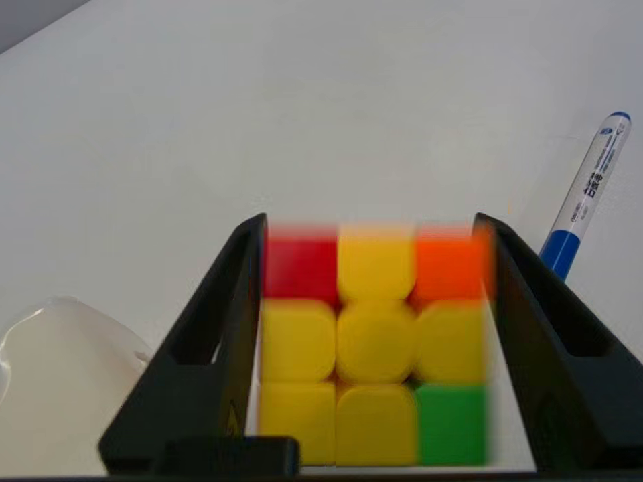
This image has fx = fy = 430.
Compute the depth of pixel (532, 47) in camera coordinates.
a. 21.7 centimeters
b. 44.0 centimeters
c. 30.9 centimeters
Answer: c.
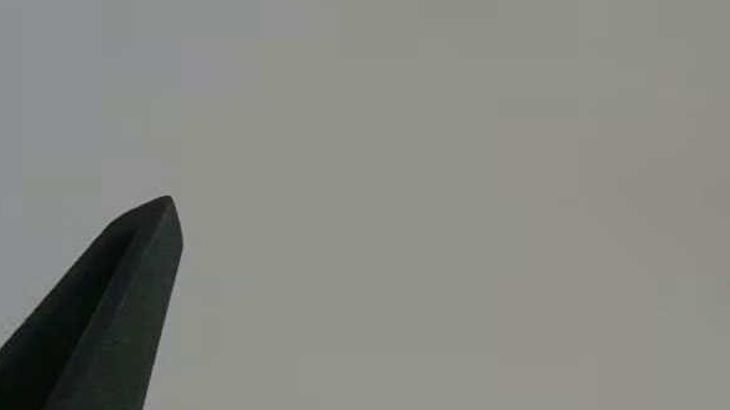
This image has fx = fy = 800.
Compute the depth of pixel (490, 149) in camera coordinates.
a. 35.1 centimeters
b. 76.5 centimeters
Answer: a.
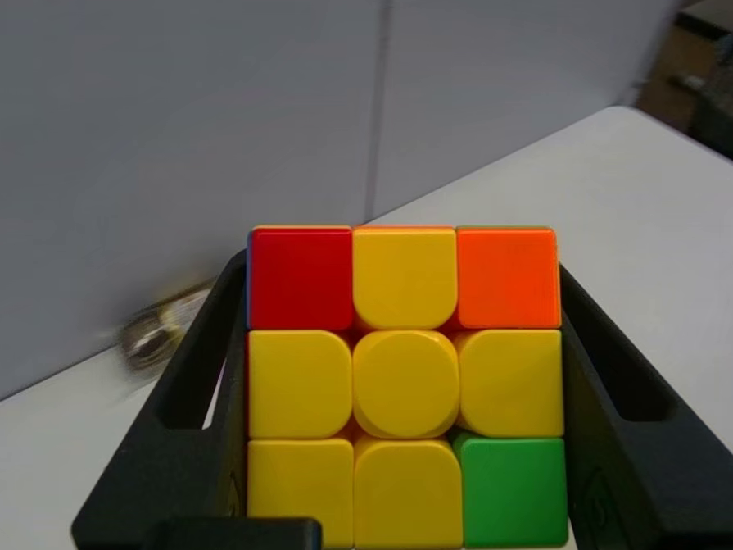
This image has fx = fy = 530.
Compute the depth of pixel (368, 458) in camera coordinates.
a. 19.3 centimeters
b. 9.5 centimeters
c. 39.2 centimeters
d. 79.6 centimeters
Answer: b.
